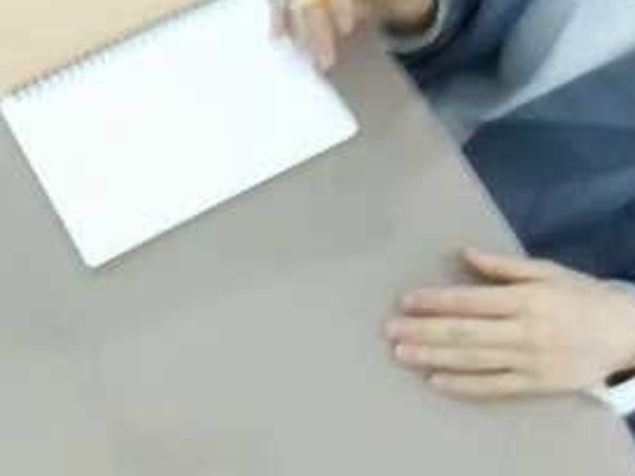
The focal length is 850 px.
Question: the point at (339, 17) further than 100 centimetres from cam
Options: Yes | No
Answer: No

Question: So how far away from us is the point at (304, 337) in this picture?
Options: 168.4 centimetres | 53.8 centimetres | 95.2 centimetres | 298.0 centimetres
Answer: 53.8 centimetres

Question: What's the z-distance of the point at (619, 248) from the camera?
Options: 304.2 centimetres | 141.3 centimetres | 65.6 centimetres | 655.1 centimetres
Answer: 65.6 centimetres

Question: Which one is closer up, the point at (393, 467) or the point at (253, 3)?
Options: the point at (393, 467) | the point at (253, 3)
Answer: the point at (393, 467)

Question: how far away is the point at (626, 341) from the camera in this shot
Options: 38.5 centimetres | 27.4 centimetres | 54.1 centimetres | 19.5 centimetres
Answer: 54.1 centimetres

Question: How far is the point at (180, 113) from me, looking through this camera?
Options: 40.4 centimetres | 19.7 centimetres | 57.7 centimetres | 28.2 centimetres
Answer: 57.7 centimetres

